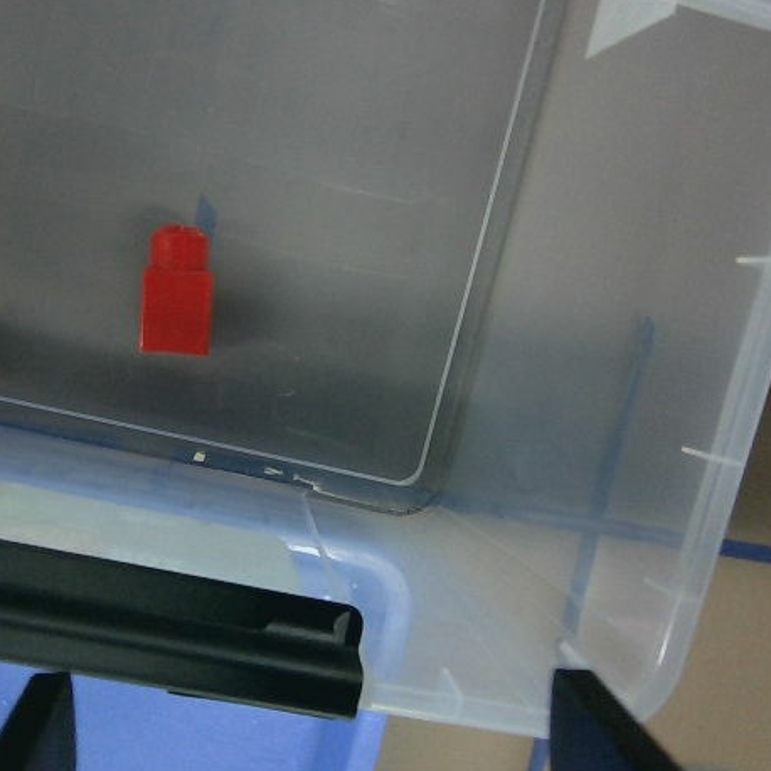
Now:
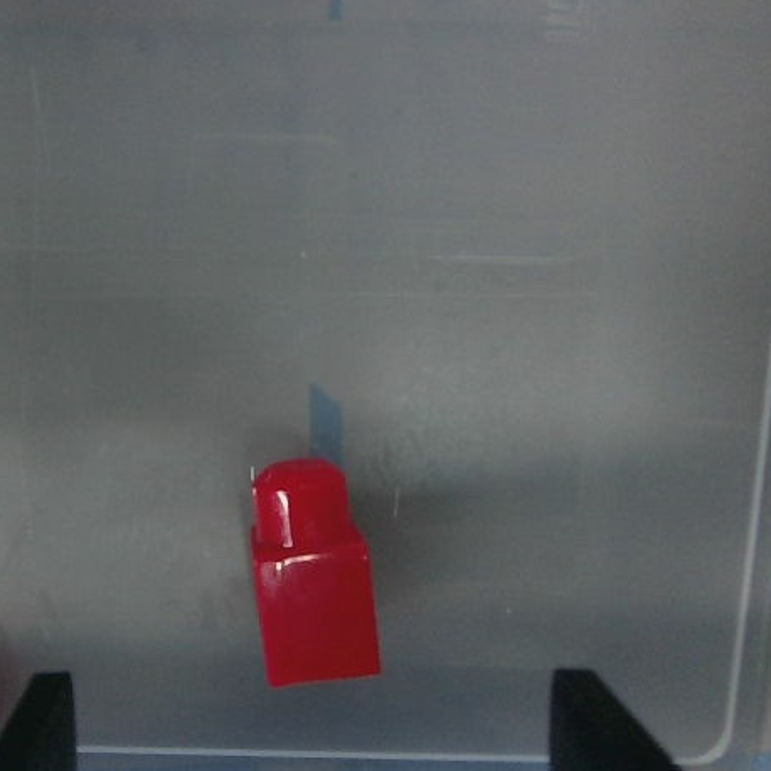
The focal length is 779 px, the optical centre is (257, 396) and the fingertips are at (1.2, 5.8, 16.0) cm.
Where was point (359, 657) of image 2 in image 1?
[196, 342]
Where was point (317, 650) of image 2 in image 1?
[171, 332]
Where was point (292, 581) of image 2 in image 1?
[162, 287]
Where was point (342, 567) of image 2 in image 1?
[195, 284]
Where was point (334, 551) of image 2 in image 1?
[191, 273]
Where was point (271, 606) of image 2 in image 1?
[148, 302]
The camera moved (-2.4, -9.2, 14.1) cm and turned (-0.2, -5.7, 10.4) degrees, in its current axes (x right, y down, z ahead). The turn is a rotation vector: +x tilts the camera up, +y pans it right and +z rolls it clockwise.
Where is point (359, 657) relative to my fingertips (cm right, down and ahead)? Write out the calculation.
In image 1: (196, 342)
Lens distortion: small
Without the rotation = (196, 342) rotated by (0.2, 5.7, -10.4) degrees = (264, 344)
Disparity in y = 344 - 657 = -313 px
Pixels from centre = 344 - 396 = -52 px
Depth = (focal length * move down - pixels from centre * move ahead) / disparity = (779 * (-9.2) - (-52) * 14.1) / (-313) = (-7166.8 - (-733.2)) / (-313) = -6433.6 / (-313) = 20.6 cm
Right of the camera = (x - centre x) * depth / focal length = (359 - 257) * 20.6 / 779 = 2.7 cm
Down from the camera = (y - centre y) * depth / focal length = (657 - 396) * 20.6 / 779 = 6.9 cm
Offset = (right, down, depth) - fingertips = (2.7, 6.9, 20.6) - (1.2, 5.8, 16.0) = (1.5, 1.1, 4.6) cm
Would the fingertips close on that exact spot? no
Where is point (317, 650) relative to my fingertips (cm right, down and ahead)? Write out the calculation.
In image 1: (171, 332)
Lens distortion: small
Without the rotation = (171, 332) rotated by (0.2, 5.7, -10.4) degrees = (238, 339)
Disparity in y = 339 - 650 = -311 px
Pixels from centre = 339 - 396 = -57 px
Depth = (focal length * move down - pixels from centre * move ahead) / disparity = (779 * (-9.2) - (-57) * 14.1) / (-311) = (-7166.8 - (-803.7)) / (-311) = -6363.1 / (-311) = 20.5 cm
Right of the camera = (x - centre x) * depth / focal length = (317 - 257) * 20.5 / 779 = 1.6 cm
Down from the camera = (y - centre y) * depth / focal length = (650 - 396) * 20.5 / 779 = 6.7 cm
Offset = (right, down, depth) - fingertips = (1.6, 6.7, 20.5) - (1.2, 5.8, 16.0) = (0.4, 0.9, 4.5) cm
Would the fingertips close on that exact spot? no
